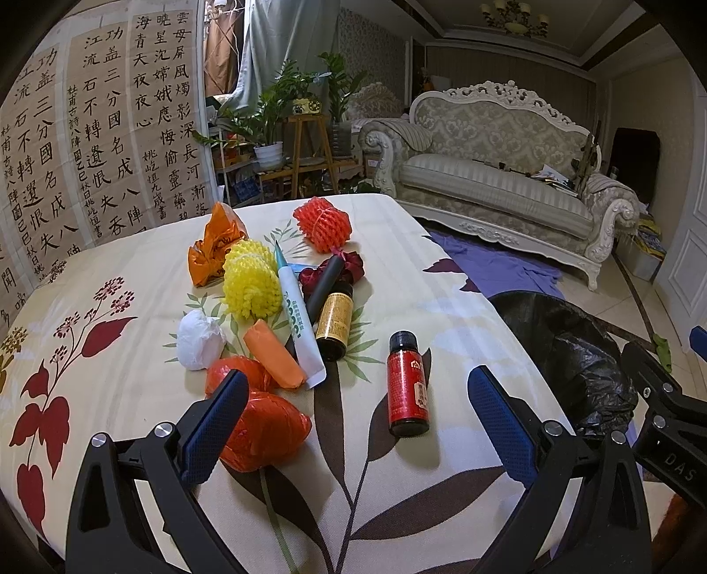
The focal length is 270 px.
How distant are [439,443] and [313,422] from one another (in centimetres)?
7.7

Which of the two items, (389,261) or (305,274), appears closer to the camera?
(305,274)

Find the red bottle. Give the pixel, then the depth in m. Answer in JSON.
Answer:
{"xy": [408, 389], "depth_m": 0.146}

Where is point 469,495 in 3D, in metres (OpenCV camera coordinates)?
(0.062, 0.110, 0.111)

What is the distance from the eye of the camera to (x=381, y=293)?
247mm

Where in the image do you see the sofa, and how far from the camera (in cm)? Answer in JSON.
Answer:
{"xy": [499, 186], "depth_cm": 129.8}

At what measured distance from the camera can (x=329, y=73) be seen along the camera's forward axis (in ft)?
3.265

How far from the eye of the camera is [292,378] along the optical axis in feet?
0.518

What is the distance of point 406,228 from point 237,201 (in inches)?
54.96

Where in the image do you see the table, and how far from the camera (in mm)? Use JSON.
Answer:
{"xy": [133, 274], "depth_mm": 281}

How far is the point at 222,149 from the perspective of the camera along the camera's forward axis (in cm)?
113.6

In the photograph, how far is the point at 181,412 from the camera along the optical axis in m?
0.147

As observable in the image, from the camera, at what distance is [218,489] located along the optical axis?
11.0cm

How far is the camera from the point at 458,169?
4.616 ft

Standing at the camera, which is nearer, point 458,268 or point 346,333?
point 346,333

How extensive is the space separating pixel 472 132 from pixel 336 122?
112.8 cm

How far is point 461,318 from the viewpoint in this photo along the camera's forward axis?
220 mm

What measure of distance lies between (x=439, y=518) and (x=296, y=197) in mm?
1471

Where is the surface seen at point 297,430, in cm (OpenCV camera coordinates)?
(-3.0, 6.6, 12.0)

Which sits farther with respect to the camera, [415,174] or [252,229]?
[415,174]
